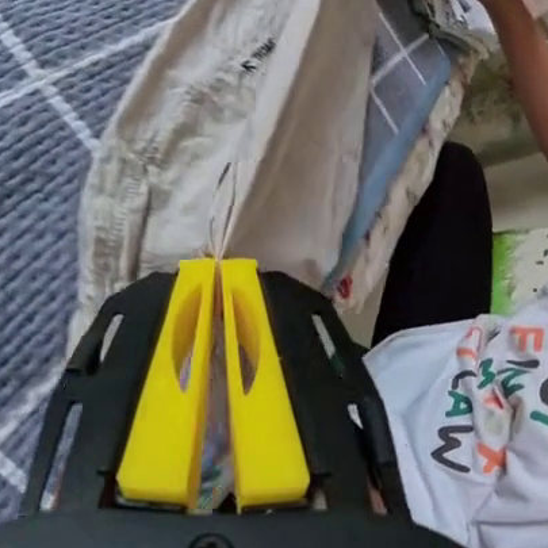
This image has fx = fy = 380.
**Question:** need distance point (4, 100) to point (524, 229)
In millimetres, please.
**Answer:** 1902

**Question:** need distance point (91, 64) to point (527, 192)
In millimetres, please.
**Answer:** 1970

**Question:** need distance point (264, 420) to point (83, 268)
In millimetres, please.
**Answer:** 173

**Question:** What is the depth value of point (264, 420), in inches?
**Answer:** 3.0

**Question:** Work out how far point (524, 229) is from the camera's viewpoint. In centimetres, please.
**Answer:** 155.2

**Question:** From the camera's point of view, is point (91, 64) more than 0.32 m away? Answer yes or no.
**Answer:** no

